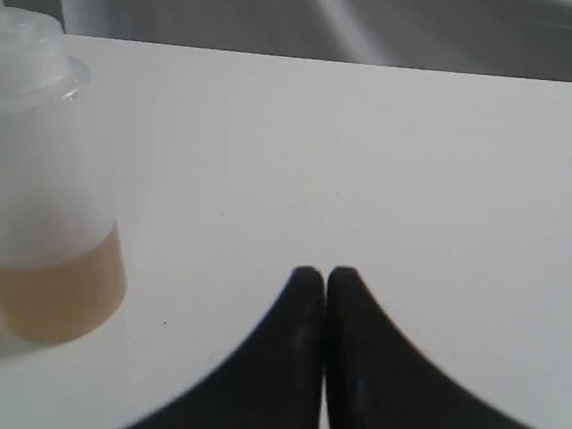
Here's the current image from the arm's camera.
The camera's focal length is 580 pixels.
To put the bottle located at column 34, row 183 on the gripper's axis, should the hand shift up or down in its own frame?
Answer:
down
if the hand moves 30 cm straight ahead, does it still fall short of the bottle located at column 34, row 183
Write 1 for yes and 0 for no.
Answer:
0
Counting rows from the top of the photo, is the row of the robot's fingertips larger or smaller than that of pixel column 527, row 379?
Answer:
smaller
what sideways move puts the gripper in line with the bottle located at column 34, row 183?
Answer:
left 13.4 cm
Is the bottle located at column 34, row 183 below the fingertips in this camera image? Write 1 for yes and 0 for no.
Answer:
0
